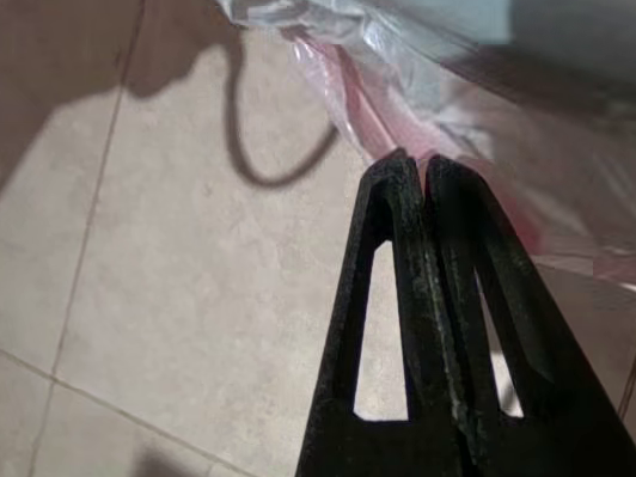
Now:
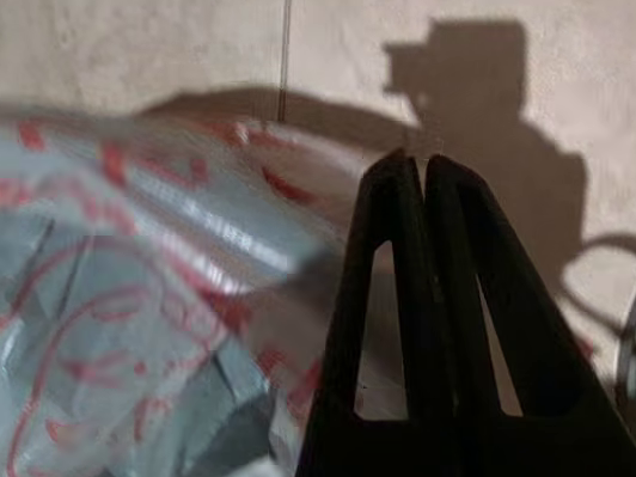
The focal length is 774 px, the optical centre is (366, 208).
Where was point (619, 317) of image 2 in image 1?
out of view
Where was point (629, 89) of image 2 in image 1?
out of view
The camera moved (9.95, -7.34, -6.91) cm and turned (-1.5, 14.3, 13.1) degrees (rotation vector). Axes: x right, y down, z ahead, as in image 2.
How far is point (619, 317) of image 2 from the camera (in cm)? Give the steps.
Same point in image 1: out of view, so can't triangulate
Depth by eye ≈ 40.1 cm
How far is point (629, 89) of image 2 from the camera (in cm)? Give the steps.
Same point in image 1: out of view, so can't triangulate
Depth by eye ≈ 39.1 cm
